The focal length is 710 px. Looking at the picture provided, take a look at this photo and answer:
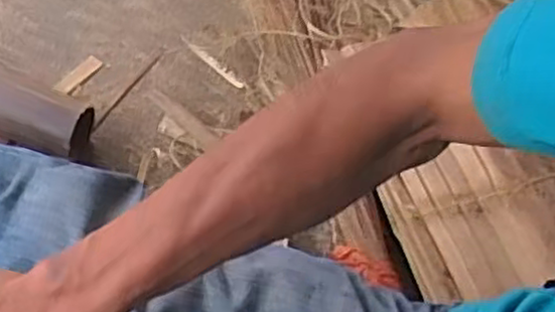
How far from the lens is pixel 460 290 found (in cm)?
75.6

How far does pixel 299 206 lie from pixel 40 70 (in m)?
0.556

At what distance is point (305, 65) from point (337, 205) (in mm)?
488

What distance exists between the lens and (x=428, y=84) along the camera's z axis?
37.6cm

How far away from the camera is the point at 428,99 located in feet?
1.240

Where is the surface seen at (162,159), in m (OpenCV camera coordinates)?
(-0.130, 0.005, 0.793)

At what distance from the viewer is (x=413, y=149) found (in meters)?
0.402

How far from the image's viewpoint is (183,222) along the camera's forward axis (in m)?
0.391

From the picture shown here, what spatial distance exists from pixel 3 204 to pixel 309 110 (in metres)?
0.331

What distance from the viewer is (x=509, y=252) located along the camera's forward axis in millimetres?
758

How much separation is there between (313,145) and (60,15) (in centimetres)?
62.7

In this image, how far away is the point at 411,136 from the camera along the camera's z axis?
394 millimetres

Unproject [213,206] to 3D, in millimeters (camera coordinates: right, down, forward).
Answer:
(-36, 28, 389)

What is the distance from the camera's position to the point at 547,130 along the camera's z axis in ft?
1.072

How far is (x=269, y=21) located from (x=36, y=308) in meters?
0.605

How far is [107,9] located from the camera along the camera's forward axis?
92.1 centimetres

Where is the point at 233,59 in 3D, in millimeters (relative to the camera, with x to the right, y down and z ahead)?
(-57, -122, 900)

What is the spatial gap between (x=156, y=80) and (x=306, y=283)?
41.7 centimetres
